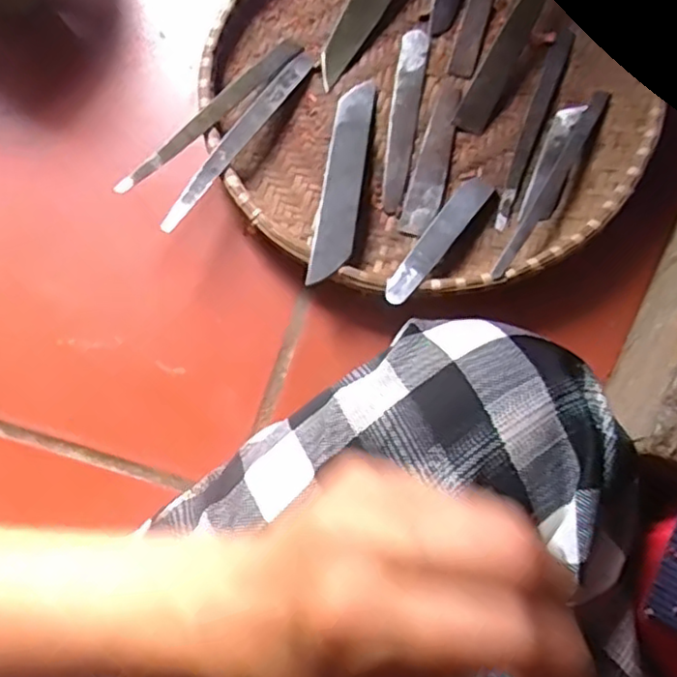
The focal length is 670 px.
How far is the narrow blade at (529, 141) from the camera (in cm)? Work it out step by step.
Endpoints: (568, 28), (494, 227)
True size ≈ 16.2 cm
Size in pixels = √((568 - 494)² + (227 - 28)²) = 212 px
Distance = focal length · true size / size in pixels = 670 · 16.2 / 212 = 51.2 cm
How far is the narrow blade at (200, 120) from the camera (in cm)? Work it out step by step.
Endpoints: (114, 191), (297, 43)
True size ≈ 17.7 cm
Size in pixels = √((297 - 114)² + (191 - 43)²) = 235 px
Distance = focal length · true size / size in pixels = 670 · 17.7 / 235 = 50.5 cm
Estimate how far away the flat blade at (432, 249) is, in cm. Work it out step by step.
Endpoints: (483, 179), (387, 302)
True size ≈ 11.1 cm
Size in pixels = √((483 - 387)² + (302 - 179)²) = 156 px
Distance = focal length · true size / size in pixels = 670 · 11.1 / 156 = 47.7 cm
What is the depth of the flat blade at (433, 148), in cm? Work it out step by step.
Endpoints: (453, 81), (410, 235)
True size ≈ 12.2 cm
Size in pixels = √((453 - 410)² + (235 - 81)²) = 160 px
Distance = focal length · true size / size in pixels = 670 · 12.2 / 160 = 51.1 cm
